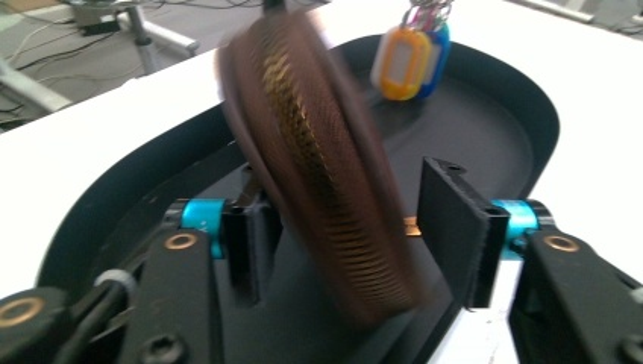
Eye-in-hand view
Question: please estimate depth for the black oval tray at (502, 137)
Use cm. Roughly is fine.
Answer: Approximately 22 centimetres.

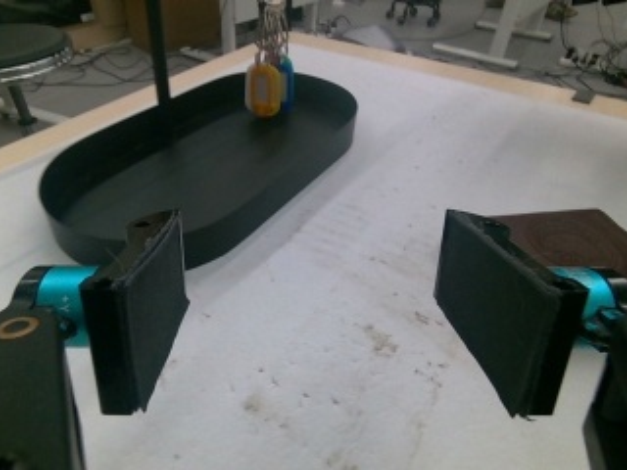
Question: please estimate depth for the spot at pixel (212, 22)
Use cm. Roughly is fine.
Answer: Approximately 244 centimetres.

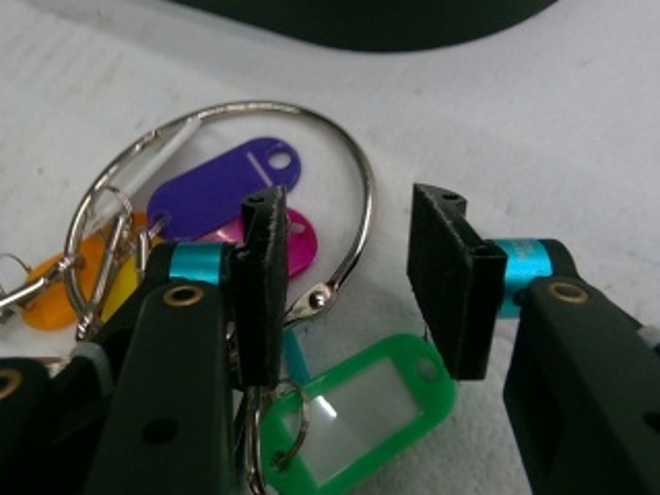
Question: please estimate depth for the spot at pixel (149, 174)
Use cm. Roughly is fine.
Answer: Approximately 14 centimetres.

